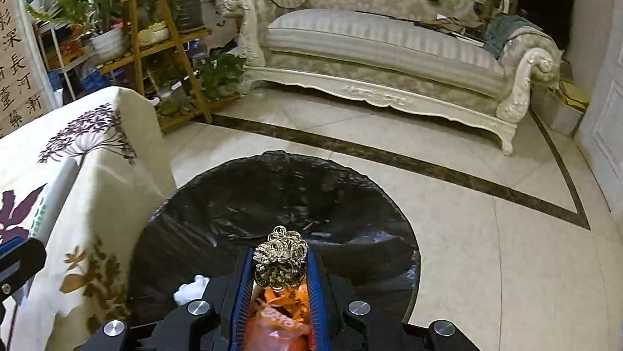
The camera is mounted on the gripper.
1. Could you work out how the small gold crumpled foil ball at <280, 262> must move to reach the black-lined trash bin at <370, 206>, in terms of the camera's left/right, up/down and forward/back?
3.8 inches to the right, 0.4 inches up, 6.9 inches forward
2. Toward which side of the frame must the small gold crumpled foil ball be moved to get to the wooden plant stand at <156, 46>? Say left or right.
left
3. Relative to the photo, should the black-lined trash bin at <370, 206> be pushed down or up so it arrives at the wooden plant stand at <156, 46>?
up
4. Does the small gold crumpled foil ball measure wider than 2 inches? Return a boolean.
false
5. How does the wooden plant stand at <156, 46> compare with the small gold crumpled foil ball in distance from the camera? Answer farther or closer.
farther
